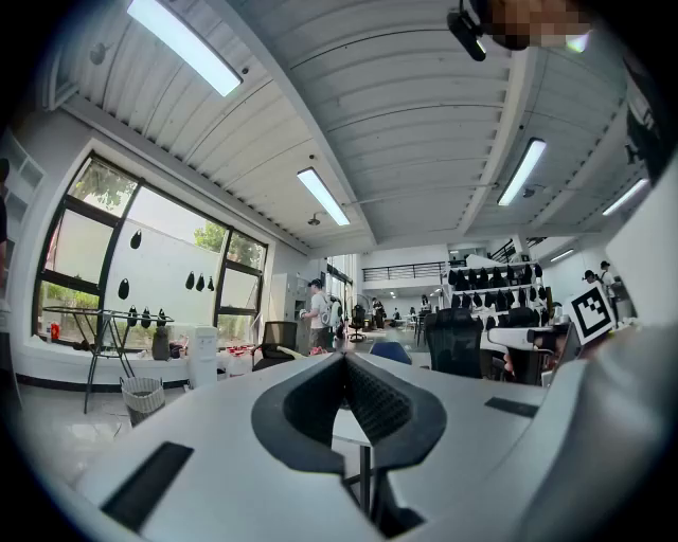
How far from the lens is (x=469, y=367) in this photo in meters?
1.031

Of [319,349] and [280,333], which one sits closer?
[319,349]

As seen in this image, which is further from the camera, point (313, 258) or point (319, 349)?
point (313, 258)

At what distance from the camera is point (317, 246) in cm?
439.0

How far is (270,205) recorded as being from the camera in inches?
103.41

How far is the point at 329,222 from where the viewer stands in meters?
3.217

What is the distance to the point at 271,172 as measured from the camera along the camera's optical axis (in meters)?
1.881

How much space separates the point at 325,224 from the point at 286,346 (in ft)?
8.057

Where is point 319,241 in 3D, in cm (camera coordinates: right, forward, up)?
(-58.0, 414.2, 82.2)

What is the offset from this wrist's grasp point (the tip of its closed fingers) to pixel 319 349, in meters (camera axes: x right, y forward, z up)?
(-0.151, 0.866, -0.448)

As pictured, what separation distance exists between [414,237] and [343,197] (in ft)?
6.536

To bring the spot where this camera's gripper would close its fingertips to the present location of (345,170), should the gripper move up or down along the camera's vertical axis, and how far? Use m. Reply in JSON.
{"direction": "up", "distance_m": 1.371}

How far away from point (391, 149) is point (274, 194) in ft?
6.036

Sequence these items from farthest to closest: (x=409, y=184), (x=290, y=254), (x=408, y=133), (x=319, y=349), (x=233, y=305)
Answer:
(x=290, y=254)
(x=233, y=305)
(x=409, y=184)
(x=408, y=133)
(x=319, y=349)

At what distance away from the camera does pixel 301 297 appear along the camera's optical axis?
10.827 ft

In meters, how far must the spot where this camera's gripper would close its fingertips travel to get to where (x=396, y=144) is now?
2.140

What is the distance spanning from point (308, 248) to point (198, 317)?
311.6 centimetres

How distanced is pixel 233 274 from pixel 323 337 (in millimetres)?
2052

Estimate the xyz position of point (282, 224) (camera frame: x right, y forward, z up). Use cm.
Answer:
(-128.1, 327.4, 104.5)

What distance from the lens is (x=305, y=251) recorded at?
4.271m

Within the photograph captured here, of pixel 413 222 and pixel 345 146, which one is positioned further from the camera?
pixel 413 222

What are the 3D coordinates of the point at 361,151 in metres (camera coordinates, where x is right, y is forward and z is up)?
(0.242, 1.625, 1.442)

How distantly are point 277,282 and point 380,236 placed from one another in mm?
2572

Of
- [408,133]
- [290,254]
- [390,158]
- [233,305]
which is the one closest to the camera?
[408,133]

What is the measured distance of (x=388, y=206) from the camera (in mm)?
2652

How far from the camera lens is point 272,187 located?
2186 millimetres

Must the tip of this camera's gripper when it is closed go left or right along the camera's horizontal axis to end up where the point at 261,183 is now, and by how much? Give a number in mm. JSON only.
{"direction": "left", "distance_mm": 1214}
